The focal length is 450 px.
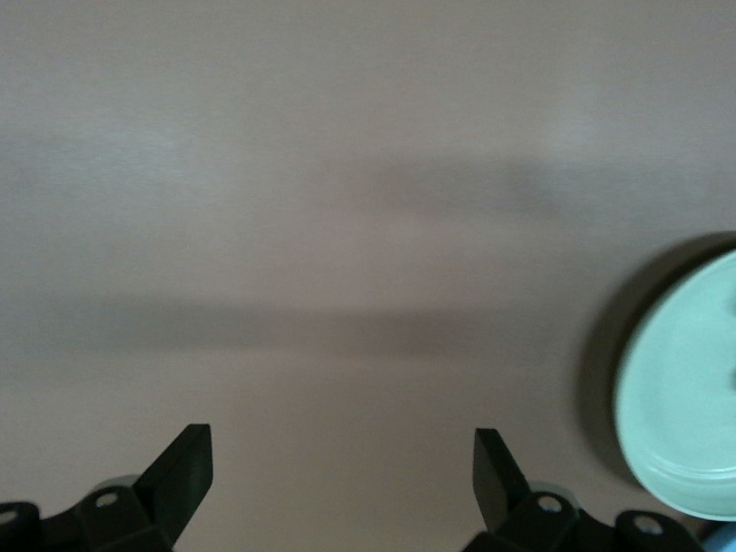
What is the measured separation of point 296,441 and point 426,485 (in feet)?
0.320

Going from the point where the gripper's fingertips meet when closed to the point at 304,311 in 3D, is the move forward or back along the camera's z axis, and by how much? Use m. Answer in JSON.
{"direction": "forward", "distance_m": 0.113}

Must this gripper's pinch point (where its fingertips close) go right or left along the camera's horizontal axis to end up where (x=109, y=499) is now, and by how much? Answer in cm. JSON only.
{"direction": "left", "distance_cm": 5.1}

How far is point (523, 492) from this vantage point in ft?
0.372

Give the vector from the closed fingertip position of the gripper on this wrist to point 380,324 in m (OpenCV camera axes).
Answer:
(0.016, -0.034, 0.119)

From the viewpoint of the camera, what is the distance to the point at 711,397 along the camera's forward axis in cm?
30.5

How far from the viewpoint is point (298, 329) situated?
0.280 metres

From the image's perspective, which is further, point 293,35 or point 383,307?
point 383,307

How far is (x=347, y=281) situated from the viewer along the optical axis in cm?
27.6

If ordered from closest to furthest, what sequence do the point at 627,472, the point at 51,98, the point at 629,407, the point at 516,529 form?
1. the point at 516,529
2. the point at 51,98
3. the point at 629,407
4. the point at 627,472

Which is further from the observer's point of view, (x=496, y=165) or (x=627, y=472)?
(x=627, y=472)

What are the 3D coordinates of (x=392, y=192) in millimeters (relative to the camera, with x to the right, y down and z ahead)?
(13, -53, 265)

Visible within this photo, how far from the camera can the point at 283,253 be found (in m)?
0.269

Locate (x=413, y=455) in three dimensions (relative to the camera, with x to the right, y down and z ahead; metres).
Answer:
(0.029, 0.121, 0.307)

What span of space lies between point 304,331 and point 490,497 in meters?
0.174

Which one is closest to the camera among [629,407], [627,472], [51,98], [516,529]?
[516,529]

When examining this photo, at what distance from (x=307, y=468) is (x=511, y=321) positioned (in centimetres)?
16.9

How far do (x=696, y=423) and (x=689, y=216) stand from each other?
0.145 meters

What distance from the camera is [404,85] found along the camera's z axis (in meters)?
0.252

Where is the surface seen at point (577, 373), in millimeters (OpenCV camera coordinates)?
(140, 63, 301)

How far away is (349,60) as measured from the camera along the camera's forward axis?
24.7cm

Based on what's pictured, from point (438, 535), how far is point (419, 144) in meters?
0.274

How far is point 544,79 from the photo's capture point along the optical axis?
257mm

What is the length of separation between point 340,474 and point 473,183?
0.696 ft

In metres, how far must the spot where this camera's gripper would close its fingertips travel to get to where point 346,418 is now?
0.135

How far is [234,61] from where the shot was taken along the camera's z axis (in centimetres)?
24.3
